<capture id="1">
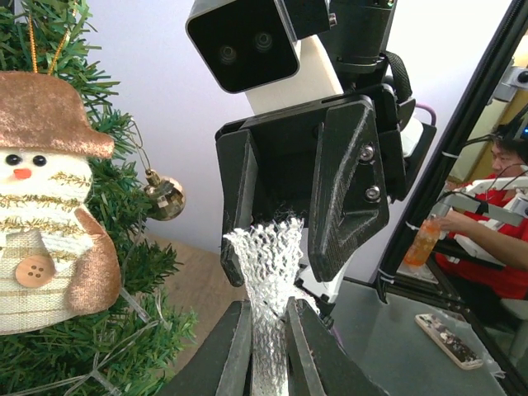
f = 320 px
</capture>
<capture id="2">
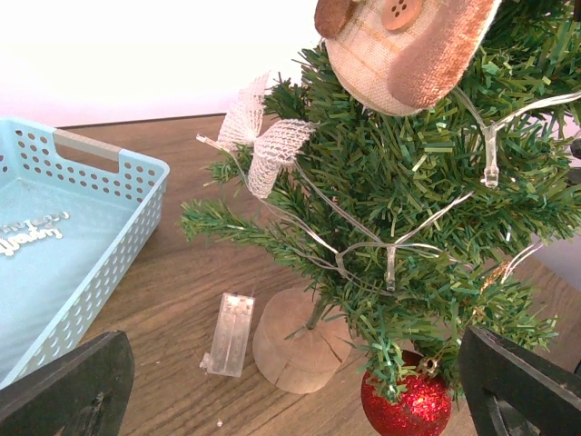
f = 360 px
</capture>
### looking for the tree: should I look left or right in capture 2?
right

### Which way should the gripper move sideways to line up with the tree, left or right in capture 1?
left

